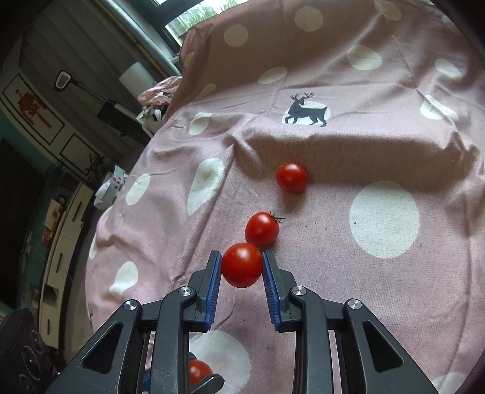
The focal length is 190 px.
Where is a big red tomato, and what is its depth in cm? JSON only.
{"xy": [241, 267], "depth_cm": 11.3}
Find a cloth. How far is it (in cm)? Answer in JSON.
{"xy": [384, 227], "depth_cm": 11.6}
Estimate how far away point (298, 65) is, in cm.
28.2
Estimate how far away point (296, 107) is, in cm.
23.1
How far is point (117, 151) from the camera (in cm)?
166.4
